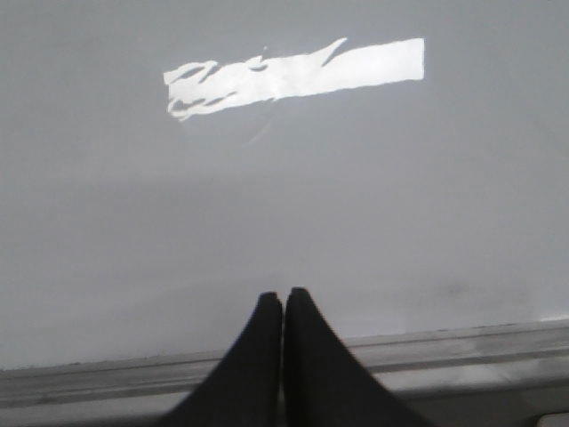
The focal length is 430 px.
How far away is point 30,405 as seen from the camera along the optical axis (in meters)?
0.142

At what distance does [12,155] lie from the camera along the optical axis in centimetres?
16.5

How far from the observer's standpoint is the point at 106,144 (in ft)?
0.549

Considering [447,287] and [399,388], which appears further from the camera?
[447,287]

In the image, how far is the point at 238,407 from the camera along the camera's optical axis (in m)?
0.065

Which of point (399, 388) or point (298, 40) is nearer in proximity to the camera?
point (399, 388)

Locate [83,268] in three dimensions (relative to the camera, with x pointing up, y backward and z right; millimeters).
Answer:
(-23, -161, -75)

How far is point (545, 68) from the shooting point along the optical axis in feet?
0.587

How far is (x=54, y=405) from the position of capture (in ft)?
0.467

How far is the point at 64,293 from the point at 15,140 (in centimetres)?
6.1

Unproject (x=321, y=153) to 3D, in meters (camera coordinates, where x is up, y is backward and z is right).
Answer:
(0.020, -0.172, 0.013)

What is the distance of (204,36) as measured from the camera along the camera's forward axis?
17.5 cm

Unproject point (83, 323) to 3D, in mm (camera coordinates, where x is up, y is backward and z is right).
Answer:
(-43, -157, -73)

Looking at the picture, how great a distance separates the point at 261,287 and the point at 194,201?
4.2 cm

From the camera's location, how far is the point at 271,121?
0.172 metres

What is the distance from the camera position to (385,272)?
0.545ft

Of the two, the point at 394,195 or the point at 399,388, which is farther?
the point at 394,195

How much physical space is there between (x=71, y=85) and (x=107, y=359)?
10.4cm

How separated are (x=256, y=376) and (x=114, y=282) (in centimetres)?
10.4

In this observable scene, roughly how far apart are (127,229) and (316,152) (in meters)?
0.078
